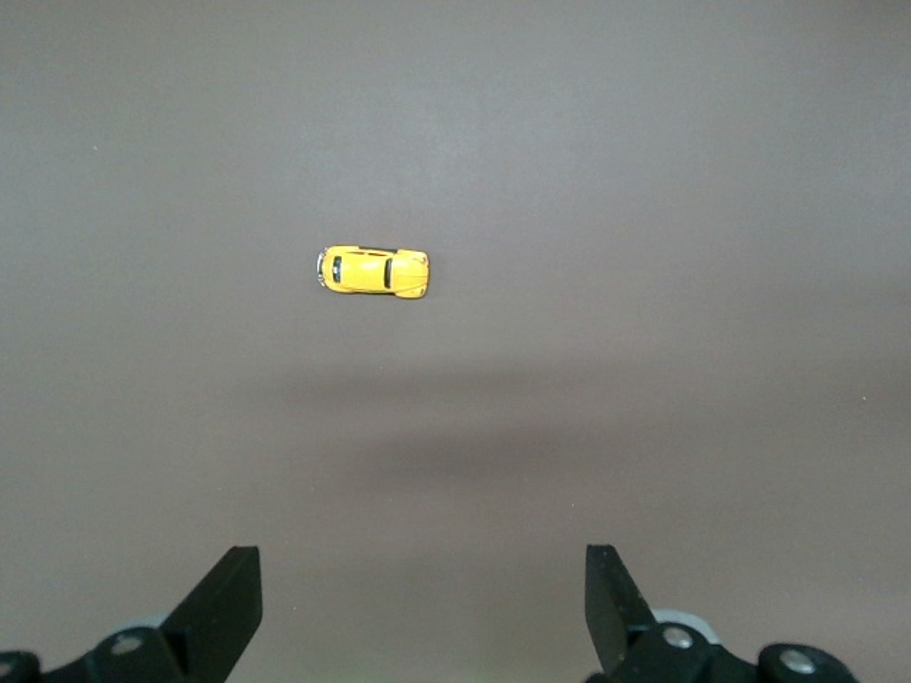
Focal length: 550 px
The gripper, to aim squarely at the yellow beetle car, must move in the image up.
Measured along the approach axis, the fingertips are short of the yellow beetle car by 390 mm.
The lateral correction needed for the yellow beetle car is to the left.
